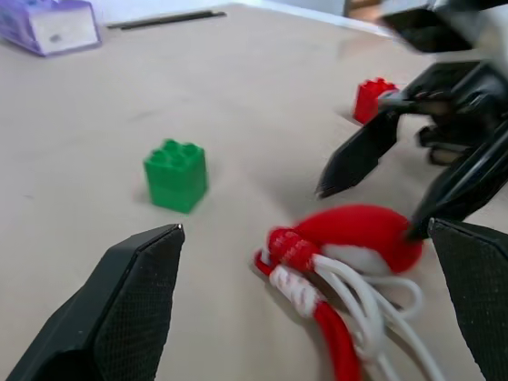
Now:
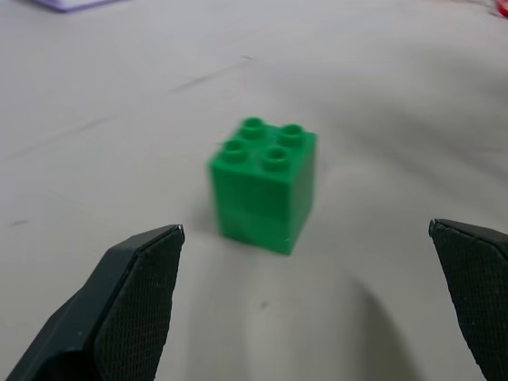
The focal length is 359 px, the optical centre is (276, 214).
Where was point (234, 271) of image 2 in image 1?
[157, 220]
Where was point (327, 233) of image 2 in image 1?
[212, 203]
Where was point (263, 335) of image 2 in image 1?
hidden
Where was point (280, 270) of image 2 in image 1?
[182, 220]
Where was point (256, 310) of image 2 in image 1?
hidden
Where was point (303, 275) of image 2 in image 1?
[194, 222]
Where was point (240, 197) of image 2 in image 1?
[160, 180]
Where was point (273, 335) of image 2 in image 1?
hidden
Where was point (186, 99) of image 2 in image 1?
[137, 127]
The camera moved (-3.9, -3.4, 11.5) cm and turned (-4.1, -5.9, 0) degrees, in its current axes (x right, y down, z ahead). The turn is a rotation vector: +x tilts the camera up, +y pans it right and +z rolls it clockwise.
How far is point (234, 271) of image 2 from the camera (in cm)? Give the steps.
Same point in image 1: (157, 220)
Lens distortion: small
Corrected for the turn = (157, 220) rotated by (4.1, 5.9, 0) degrees = (197, 194)
Disparity in y = 194 − 271 = -77 px
Pixels from centre = 194 − 214 = -20 px
Depth = (focal length × move down − pixels from centre × move ahead) / disparity = (359 × (-3.4) − (-20) × 11.5) / (-77) = (-1220.6 − (-230)) / (-77) = -990.6 / (-77) = 12.9 cm
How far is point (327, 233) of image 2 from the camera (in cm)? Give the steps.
Same point in image 1: (212, 203)
Lens distortion: small
Corrected for the turn = (212, 203) rotated by (4.1, 5.9, 0) degrees = (249, 177)
Disparity in x = 249 − 327 = -78 px
Pixels from centre = 249 − 276 = -27 px
Depth = (focal length × move right − pixels from centre × move ahead) / disparity = (359 × (-3.9) − (-27) × 11.5) / (-78) = (-1400.1 − (-310.5)) / (-78) = -1089.6 / (-78) = 14.0 cm
